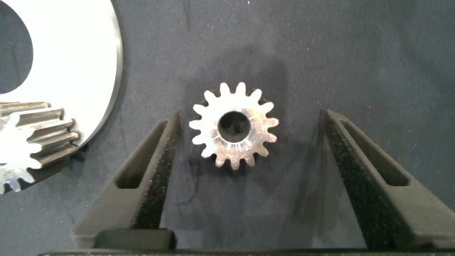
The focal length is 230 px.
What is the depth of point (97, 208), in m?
0.068
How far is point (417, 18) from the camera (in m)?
0.120
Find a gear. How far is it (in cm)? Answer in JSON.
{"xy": [234, 124], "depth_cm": 12.4}
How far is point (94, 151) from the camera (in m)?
0.138
